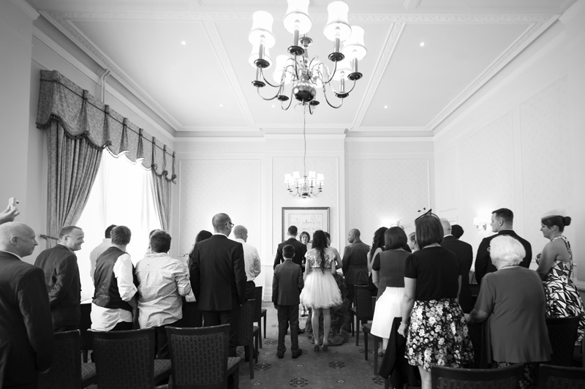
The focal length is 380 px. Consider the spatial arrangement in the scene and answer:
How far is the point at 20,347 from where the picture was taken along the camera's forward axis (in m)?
2.01

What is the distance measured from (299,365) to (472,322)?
2.45 meters

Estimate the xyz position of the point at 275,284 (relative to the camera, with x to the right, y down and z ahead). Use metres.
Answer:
(-0.21, 1.12, 4.75)

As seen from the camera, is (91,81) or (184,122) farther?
(184,122)

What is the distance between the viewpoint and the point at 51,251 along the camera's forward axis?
3434 mm

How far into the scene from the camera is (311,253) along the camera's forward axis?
16.4 feet

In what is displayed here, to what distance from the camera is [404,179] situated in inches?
380

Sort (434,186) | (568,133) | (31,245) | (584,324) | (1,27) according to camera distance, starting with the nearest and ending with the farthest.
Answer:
(31,245) < (584,324) < (1,27) < (568,133) < (434,186)

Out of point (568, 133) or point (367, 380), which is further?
point (568, 133)

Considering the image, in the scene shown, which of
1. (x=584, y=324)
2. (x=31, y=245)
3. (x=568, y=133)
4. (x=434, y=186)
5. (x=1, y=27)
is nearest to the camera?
(x=31, y=245)

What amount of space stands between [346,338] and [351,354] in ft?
2.11

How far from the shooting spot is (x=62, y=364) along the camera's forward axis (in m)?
2.38

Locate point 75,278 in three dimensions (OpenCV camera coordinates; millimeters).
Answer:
(-1971, 768, 3469)

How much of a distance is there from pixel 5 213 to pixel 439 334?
2.85 meters

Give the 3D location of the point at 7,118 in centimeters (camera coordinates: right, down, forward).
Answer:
(-289, -77, 387)

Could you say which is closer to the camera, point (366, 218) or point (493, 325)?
point (493, 325)

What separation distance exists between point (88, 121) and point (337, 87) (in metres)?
4.04

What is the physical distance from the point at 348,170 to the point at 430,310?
288 inches

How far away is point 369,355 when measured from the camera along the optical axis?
4738 millimetres

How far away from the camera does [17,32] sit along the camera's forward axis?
4023 millimetres

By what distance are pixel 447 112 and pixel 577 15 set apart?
3.89 meters

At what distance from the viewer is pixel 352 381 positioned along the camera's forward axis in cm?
395

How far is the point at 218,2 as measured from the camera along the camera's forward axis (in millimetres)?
4402
